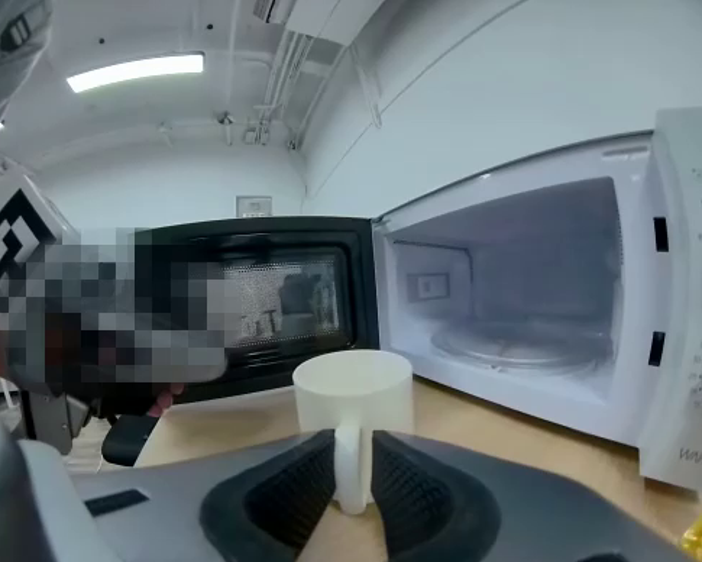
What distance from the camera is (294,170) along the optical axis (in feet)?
9.48

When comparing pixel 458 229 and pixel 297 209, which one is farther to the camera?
pixel 297 209

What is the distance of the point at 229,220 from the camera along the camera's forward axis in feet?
0.86

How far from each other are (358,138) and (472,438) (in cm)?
200.8

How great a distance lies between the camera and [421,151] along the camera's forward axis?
110.9 centimetres

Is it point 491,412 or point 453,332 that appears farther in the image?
point 453,332

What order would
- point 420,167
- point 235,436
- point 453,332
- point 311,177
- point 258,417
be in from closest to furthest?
point 235,436 → point 258,417 → point 453,332 → point 420,167 → point 311,177

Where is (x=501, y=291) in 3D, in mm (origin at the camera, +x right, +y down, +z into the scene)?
(327, 14, 421)

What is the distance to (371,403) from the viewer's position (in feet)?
0.35

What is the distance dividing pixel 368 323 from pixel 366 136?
5.614ft

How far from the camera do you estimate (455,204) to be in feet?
0.73

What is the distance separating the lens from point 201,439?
0.17m

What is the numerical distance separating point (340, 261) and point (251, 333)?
16.5cm

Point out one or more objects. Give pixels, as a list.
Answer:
- cup (352,388)

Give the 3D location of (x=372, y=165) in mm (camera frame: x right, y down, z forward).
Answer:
(151, -837, 1530)

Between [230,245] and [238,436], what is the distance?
0.748 feet

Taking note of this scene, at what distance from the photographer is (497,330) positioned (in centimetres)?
34.2

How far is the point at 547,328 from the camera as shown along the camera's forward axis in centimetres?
31.1
